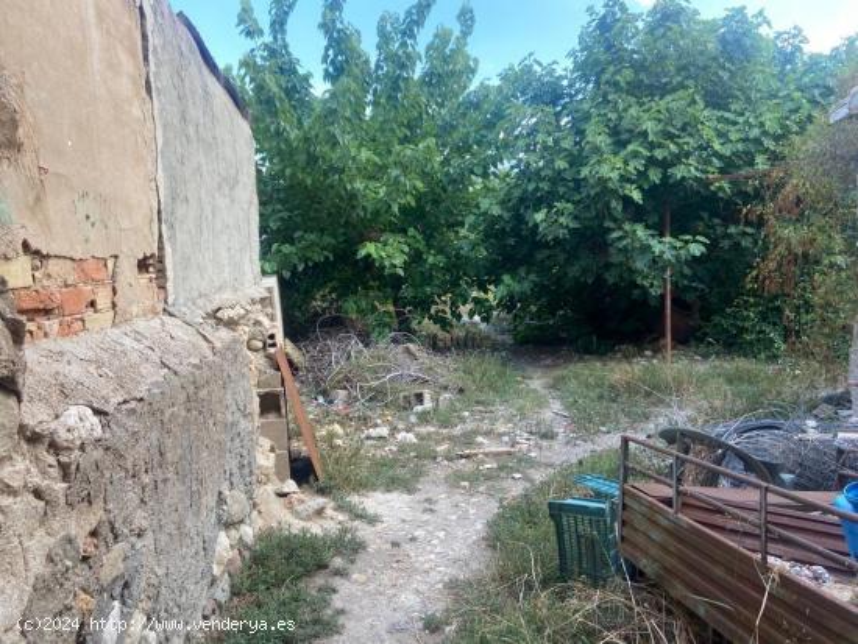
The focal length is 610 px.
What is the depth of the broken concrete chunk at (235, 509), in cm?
329.5
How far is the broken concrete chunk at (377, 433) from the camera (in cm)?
607.4
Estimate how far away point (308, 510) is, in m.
4.250
